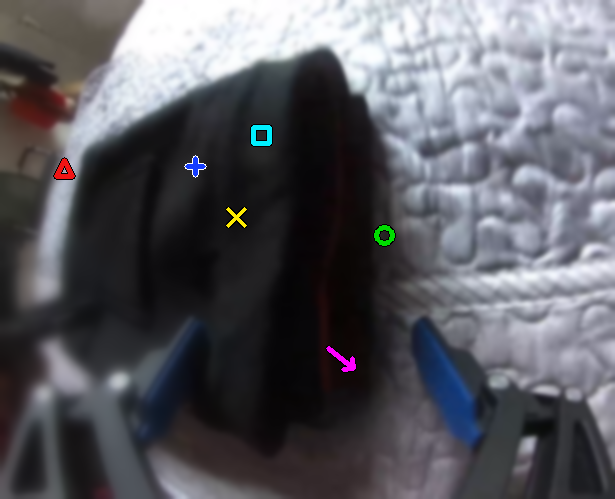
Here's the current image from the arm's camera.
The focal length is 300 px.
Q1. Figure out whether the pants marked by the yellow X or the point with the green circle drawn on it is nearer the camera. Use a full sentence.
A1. Of the point with the green circle drawn on it and the pants marked by the yellow X, the camera is closer to the pants marked by the yellow X.

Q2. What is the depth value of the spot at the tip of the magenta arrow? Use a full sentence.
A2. Measured from the camera, the spot at the tip of the magenta arrow is 13.3 cm away.

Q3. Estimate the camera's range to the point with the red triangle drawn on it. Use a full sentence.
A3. From the viewpoint of this photo, the point with the red triangle drawn on it is 55.4 cm away.

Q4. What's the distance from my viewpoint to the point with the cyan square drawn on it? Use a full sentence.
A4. Looking through the camera, the point with the cyan square drawn on it is about 11.1 cm away.

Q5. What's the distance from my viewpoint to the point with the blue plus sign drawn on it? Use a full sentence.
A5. The z-distance from the camera to the point with the blue plus sign drawn on it is 13.0 cm.

